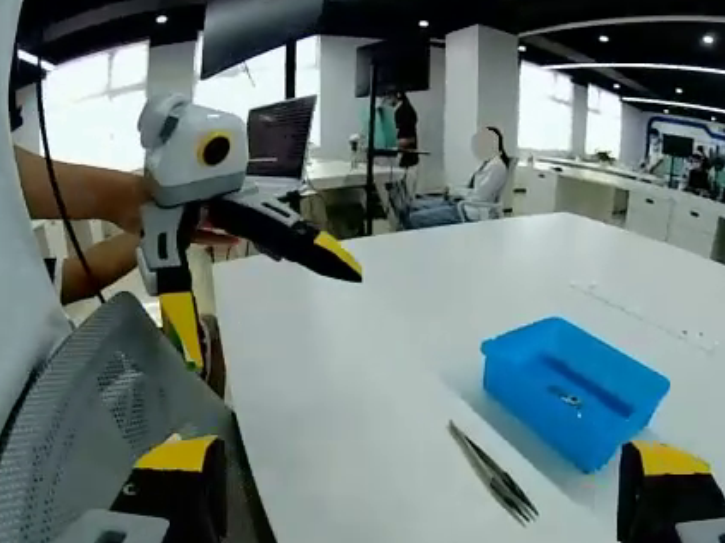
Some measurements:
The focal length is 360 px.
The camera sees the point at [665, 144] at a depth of 10.7 ft.
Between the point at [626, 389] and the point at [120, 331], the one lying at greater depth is the point at [626, 389].
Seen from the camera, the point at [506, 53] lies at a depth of 12.0 ft.
